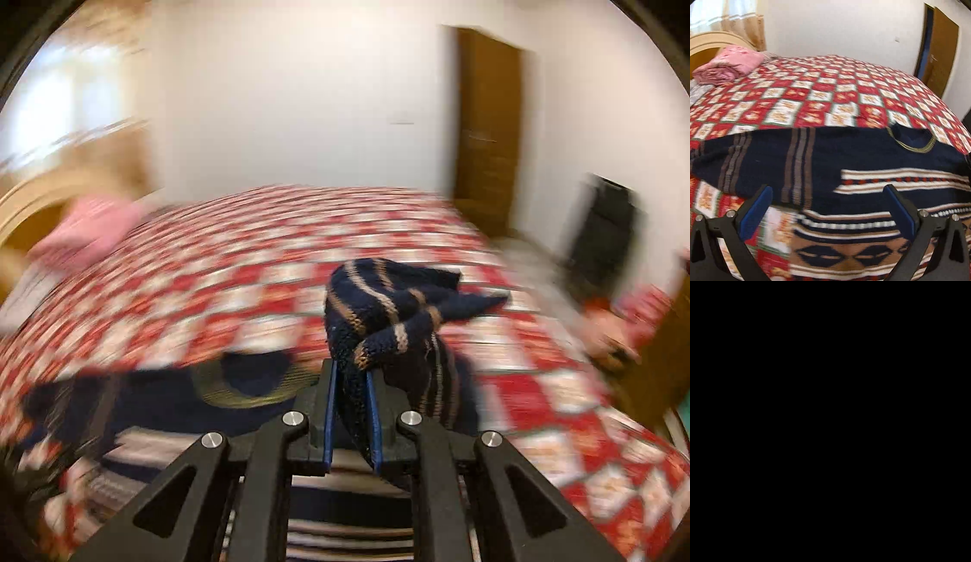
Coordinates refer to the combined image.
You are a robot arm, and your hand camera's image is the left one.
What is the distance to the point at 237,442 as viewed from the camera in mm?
68

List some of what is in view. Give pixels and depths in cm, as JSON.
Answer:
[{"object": "bedspread", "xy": [267, 277], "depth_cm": 57.6}]

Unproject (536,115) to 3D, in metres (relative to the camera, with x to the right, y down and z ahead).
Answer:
(1.849, -1.785, 1.627)

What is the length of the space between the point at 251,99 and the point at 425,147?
59.05 inches

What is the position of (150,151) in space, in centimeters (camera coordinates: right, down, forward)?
(-151.3, -112.2, 137.6)

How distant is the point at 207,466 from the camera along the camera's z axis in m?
0.052

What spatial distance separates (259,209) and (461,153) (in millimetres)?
1850

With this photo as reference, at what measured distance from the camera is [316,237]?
752 millimetres

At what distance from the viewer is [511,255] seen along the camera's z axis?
6.639 ft

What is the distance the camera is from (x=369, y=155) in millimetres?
1955

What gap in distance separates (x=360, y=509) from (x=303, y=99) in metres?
2.293

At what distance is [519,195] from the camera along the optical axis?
2045 mm

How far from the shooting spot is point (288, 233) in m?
0.802

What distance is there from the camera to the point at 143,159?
4.338 feet

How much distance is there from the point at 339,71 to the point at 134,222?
5.958 feet

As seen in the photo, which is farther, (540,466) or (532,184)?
(532,184)

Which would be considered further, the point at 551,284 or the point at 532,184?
the point at 532,184

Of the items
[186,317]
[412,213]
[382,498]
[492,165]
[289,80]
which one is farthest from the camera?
[492,165]
